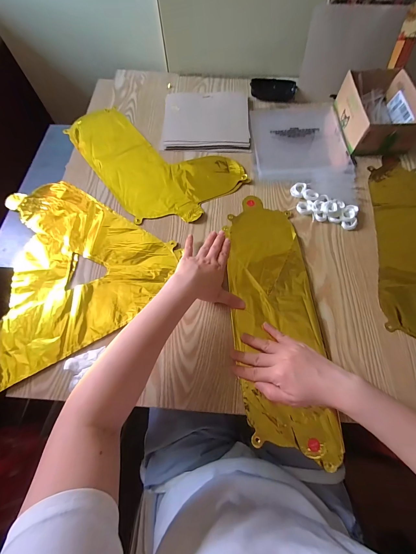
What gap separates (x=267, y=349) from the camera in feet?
1.170

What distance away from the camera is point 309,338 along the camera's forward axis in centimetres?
37.5

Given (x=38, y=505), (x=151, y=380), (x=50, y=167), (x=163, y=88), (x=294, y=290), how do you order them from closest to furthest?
(x=38, y=505)
(x=151, y=380)
(x=294, y=290)
(x=50, y=167)
(x=163, y=88)

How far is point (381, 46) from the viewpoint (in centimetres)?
54.9

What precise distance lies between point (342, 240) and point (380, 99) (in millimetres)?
397

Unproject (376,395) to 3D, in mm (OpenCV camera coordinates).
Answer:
(202, 142, 292)

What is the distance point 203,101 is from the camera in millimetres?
604

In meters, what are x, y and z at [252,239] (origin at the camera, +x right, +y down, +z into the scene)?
(0.083, -0.069, 0.451)

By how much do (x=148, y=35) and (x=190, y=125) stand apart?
62.4cm

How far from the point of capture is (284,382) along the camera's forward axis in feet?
1.043

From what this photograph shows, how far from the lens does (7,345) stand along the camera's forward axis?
1.257ft

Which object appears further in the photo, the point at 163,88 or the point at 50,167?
the point at 163,88

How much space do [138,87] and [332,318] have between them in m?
0.736

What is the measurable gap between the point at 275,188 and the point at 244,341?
322 millimetres

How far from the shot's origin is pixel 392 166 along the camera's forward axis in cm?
53.4

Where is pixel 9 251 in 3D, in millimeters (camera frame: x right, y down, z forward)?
(-391, -51, 479)

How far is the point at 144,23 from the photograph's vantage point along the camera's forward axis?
2.804ft

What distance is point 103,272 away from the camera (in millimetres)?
429

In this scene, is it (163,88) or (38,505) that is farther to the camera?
(163,88)

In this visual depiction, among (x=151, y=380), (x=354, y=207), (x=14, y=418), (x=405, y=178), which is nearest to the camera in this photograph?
(x=151, y=380)

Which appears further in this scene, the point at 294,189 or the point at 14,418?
the point at 14,418

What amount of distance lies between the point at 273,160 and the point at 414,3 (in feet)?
1.421

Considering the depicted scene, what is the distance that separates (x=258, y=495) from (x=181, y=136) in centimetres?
69.3
